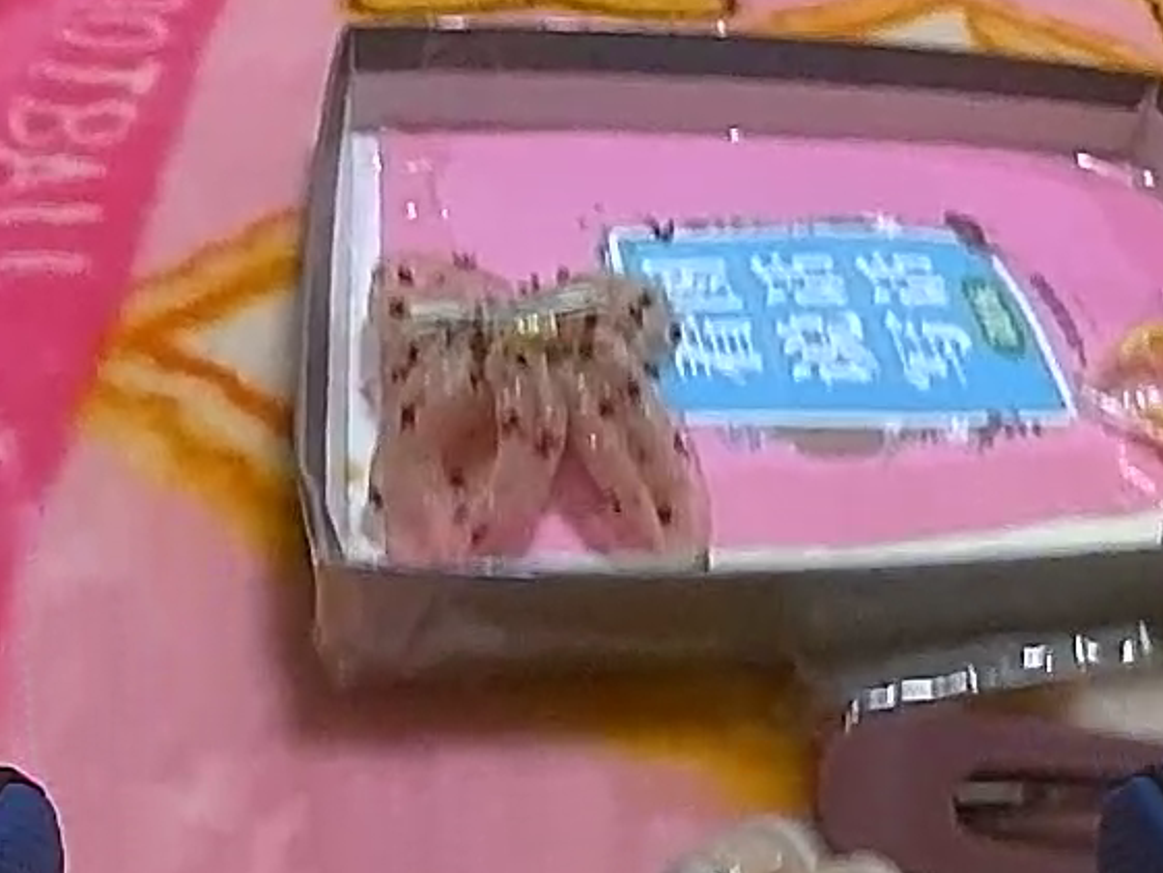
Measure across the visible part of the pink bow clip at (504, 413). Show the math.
Actual size ≈ 6.5 cm
Edge pixels: (375, 417), (668, 408)
Size in pixels = sqrt((668 - 375)^2 + (417 - 408)^2) = 293 px
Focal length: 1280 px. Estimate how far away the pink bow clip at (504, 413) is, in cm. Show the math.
Distance = focal length * actual size / size in pixels = 1280 * 6.5 / 293 = 28.4 cm
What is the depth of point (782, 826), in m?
0.218
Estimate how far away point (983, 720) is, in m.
0.220
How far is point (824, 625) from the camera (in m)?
0.254
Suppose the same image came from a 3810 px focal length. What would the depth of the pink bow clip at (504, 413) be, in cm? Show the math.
Distance = focal length * actual size / size in pixels = 3810 * 6.5 / 293 = 84.5 cm
